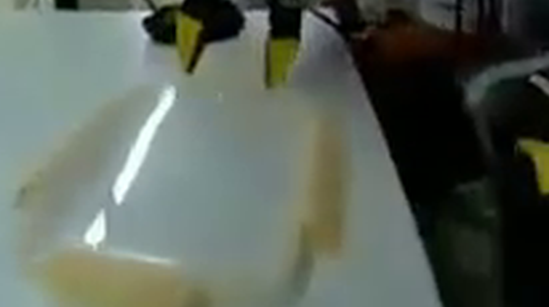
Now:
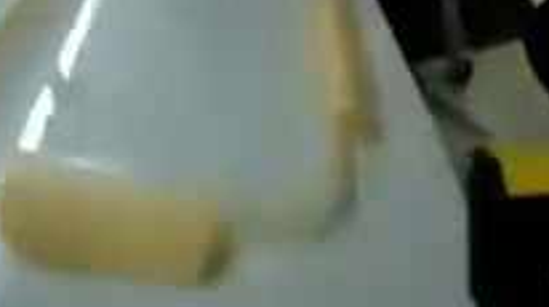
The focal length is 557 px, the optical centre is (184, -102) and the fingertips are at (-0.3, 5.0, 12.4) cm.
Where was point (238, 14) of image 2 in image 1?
[251, 155]
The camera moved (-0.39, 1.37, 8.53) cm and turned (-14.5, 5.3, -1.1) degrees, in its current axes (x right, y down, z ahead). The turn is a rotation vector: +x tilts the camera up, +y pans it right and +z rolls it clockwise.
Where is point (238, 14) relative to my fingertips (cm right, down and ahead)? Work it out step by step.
Same point in image 1: (251, 155)
Lens distortion: too large to triangulate
Depth ≈ 28.4 cm
Right of the camera = (x - centre x) * depth / focal length = (238 - 184) * 28.4 / 557 = 2.8 cm
Down from the camera = (y - centre y) * depth / focal length = (14 - (-102)) * 28.4 / 557 = 5.9 cm
Offset = (right, down, depth) - fingertips = (2.8, 5.9, 28.4) - (-0.3, 5.0, 12.4) = (3.1, 0.9, 16.0) cm
Between the fingers? no
